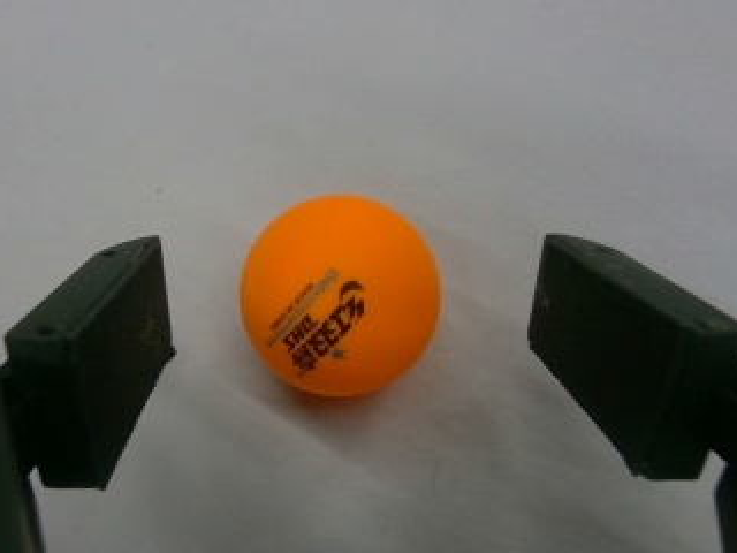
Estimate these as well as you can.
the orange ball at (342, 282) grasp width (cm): 4
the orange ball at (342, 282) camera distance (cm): 9
